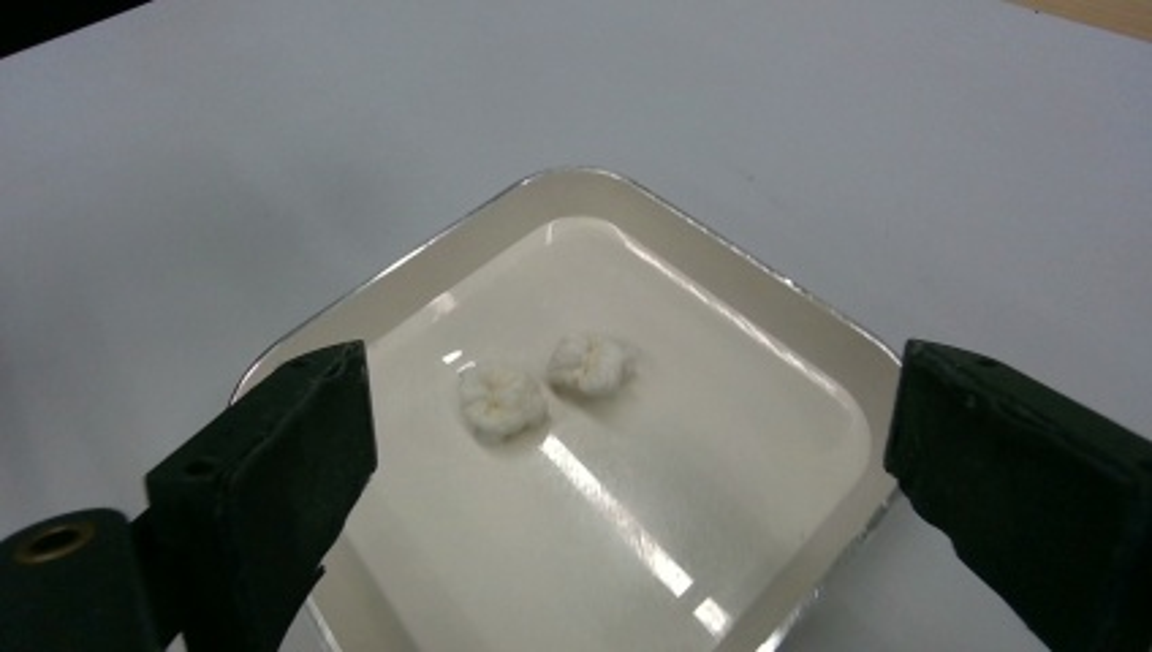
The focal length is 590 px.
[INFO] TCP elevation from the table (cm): 6.1
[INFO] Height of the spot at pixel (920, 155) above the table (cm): 0.0
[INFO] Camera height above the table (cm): 15.6
